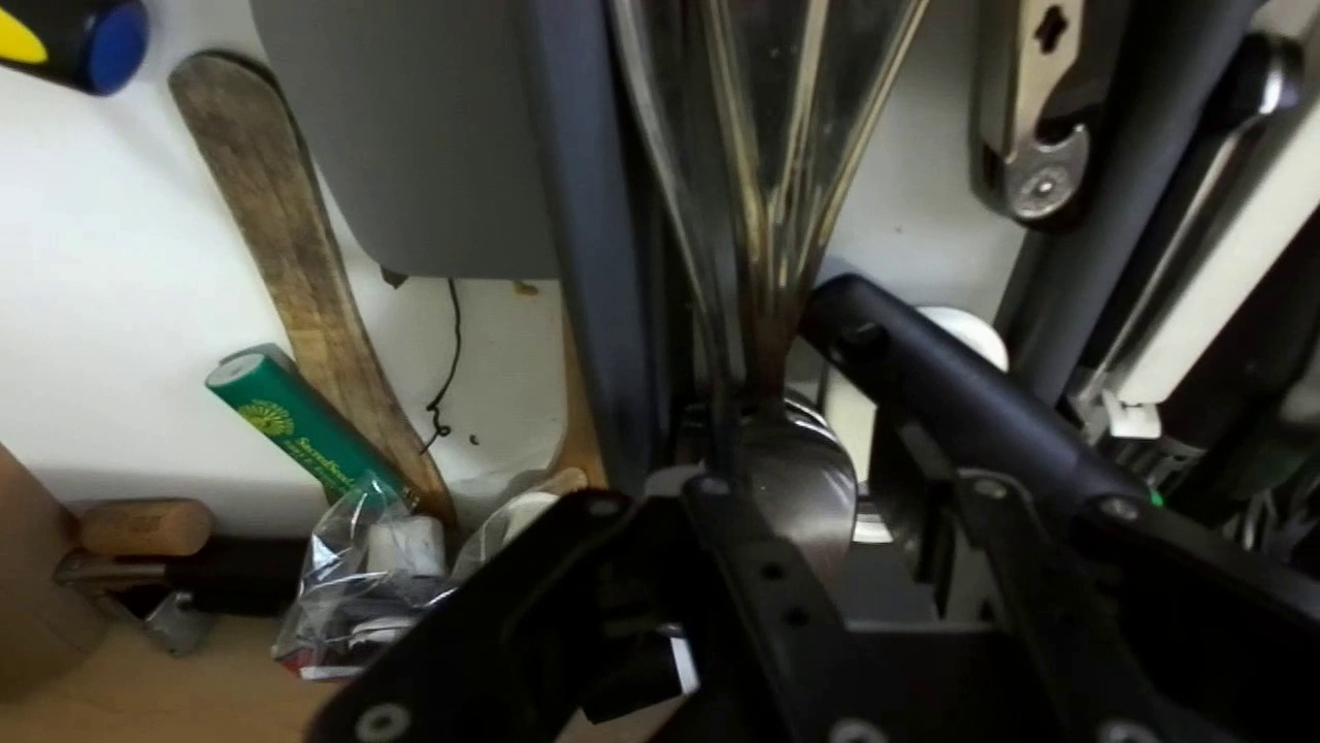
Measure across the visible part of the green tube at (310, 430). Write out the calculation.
Real size ≈ 2.2 cm
Edges: (289, 455), (331, 407)
Size in the image = √((331 − 289)² + (455 − 407)²) = 64 px
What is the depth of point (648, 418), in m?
0.191
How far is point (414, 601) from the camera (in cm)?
24.4
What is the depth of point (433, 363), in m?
0.240
